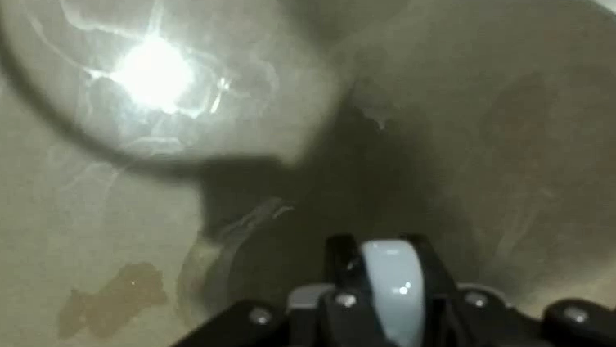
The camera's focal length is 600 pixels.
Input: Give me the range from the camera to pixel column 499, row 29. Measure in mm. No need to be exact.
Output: 186
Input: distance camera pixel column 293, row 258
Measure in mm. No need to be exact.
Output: 200
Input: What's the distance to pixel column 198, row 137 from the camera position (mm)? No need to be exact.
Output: 186
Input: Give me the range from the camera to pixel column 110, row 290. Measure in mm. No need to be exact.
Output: 197
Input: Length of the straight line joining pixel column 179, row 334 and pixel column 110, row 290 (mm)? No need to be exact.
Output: 28
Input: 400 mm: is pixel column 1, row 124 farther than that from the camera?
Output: No
